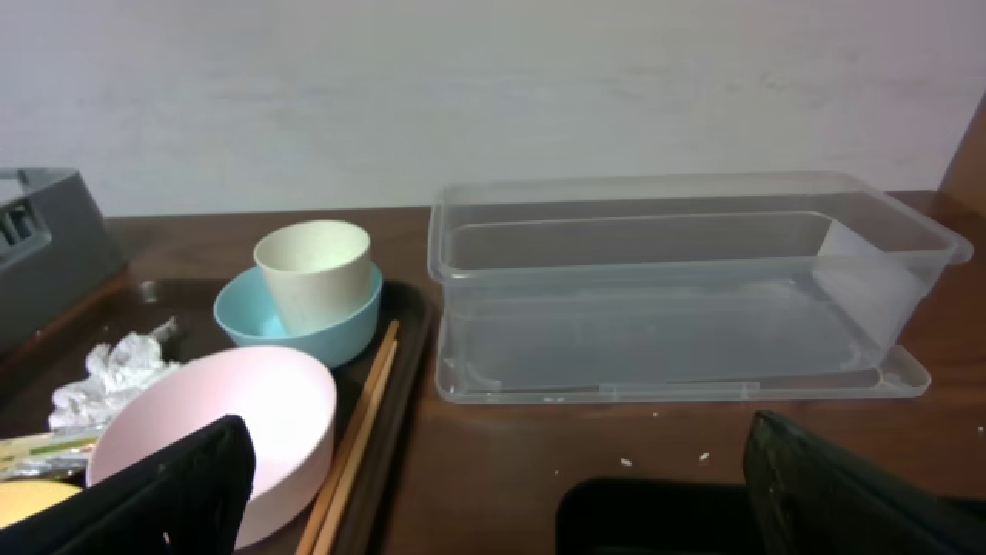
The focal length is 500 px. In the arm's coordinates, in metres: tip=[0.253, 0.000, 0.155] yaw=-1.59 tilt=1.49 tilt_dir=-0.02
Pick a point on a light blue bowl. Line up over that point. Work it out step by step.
Light blue bowl: pixel (244, 310)
Going straight down, the gripper lands: below the picture
Offset right in the picture ~ -0.189 m
Offset up in the picture ~ 0.241 m
Picture right, in the arm's axes = (cos(yaw), sin(yaw)) = (cos(-1.59), sin(-1.59)) = (-0.019, -1.000)
Picture up, in the arm's axes = (-sin(yaw), cos(yaw)) = (1.000, -0.019)
Move = offset right * picture right + offset up * picture up = -0.189 * (-0.019, -1.000) + 0.241 * (1.000, -0.019) = (0.245, 0.184) m
Target = tip + move = (0.253, 0.000) + (0.245, 0.184) = (0.498, 0.184) m
Length of the move = sqrt(0.245**2 + 0.184**2) = 0.306 m
Lined up before moving (within 0.02 m)? 0.306 >= 0.02, so no
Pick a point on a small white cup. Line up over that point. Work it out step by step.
Small white cup: pixel (313, 255)
Going straight down, the gripper lands: below the picture
Offset right in the picture ~ -0.136 m
Offset up in the picture ~ 0.263 m
Picture right, in the arm's axes = (cos(yaw), sin(yaw)) = (cos(-1.59), sin(-1.59)) = (-0.019, -1.000)
Picture up, in the arm's axes = (-sin(yaw), cos(yaw)) = (1.000, -0.019)
Move = offset right * picture right + offset up * picture up = -0.136 * (-0.019, -1.000) + 0.263 * (1.000, -0.019) = (0.266, 0.131) m
Target = tip + move = (0.253, 0.000) + (0.266, 0.131) = (0.519, 0.131) m
Length of the move = sqrt(0.266**2 + 0.131**2) = 0.297 m
Lined up before moving (within 0.02 m)? 0.297 >= 0.02, so no
